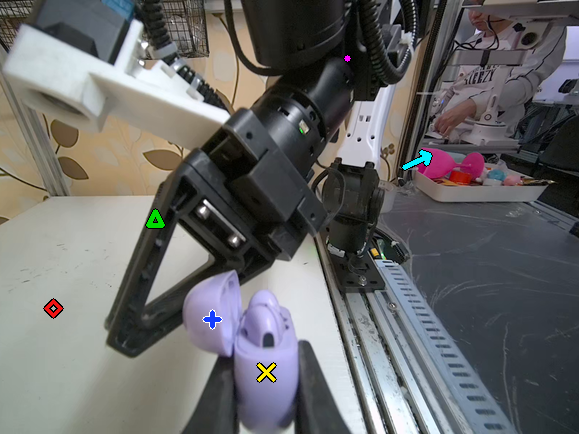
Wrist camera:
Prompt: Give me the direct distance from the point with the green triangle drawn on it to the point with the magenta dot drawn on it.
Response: 150 millimetres.

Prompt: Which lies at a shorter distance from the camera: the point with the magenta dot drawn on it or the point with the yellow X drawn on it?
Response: The point with the yellow X drawn on it.

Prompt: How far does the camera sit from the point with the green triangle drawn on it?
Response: 102 millimetres.

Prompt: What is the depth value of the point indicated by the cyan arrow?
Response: 709 millimetres.

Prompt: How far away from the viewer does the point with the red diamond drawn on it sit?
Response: 316 millimetres.

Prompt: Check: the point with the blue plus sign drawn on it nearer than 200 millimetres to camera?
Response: Yep.

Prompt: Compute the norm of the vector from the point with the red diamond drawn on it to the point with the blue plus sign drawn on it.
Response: 407 millimetres.

